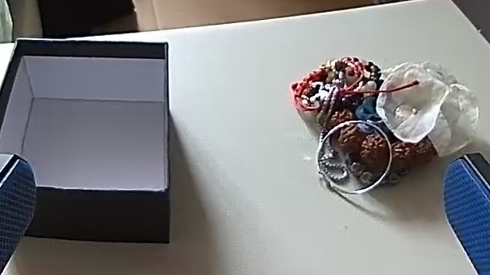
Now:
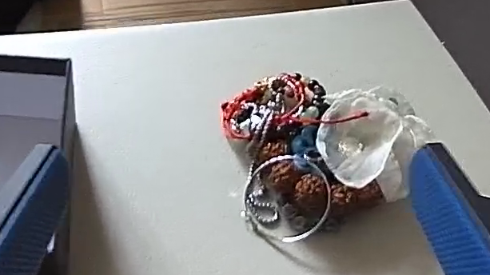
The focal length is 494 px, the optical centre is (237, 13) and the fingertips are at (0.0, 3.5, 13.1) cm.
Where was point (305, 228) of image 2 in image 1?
[371, 181]
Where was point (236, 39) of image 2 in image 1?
[299, 33]
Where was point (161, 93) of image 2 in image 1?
[239, 78]
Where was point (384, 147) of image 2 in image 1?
[434, 109]
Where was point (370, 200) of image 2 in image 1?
[425, 155]
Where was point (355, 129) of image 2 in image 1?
[408, 97]
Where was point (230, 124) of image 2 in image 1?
[301, 99]
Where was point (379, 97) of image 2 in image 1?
[427, 69]
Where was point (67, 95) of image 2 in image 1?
[166, 77]
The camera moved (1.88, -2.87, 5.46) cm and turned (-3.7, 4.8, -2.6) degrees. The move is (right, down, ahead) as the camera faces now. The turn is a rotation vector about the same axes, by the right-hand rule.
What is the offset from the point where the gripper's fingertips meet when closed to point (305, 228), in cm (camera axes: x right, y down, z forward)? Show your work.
Match in image 1: (371, 181)
Lens distortion: large, but it mostly cancels out here
With the camera's turn undone = (371, 181) rotated by (3.7, -4.8, 2.6) degrees = (319, 148)
Shift in y = 148 - 228 = -80 px
Pixels from centre = 148 - 13 = 135 px
Depth = (focal length * move down - pixels from centre * move ahead) / shift = (494 * (-2.87) - 135 * 5.46) / (-80) = (-1417.78 - 737.1) / (-80) = -2154.88 / (-80) = 26.9 cm
Right of the camera ~ 4.1 cm
Down from the camera ~ 12.7 cm
Offset = (right, down, depth) - fingertips = (4.1, 12.7, 26.9) - (0.0, 3.5, 13.1) = (4.1, 9.2, 13.8) cm
Between the fingers? no
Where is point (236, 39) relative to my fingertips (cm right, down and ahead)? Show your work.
Match in image 1: (299, 33)
Lens distortion: small
With the camera's turn undone = (299, 33) rotated by (3.7, -4.8, 2.6) degrees = (257, 3)
Shift in y = 3 - 39 = -36 px
Pixels from centre = 3 - 13 = -10 px
Depth = (focal length * move down - pixels from centre * move ahead) / shift = (494 * (-2.87) - (-10) * 5.46) / (-36) = (-1417.78 - (-54.6)) / (-36) = -1363.18 / (-36) = 37.9 cm
Right of the camera = (x - centre x) * depth / focal length = (236 - 237) * 37.9 / 494 = -0.1 cm
Down from the camera = (y - centre y) * depth / focal length = (39 - 13) * 37.9 / 494 = 2.0 cm
Offset = (right, down, depth) - fingertips = (-0.1, 2.0, 37.9) - (0.0, 3.5, 13.1) = (-0.1, -1.5, 24.8) cm
Between the fingers? no
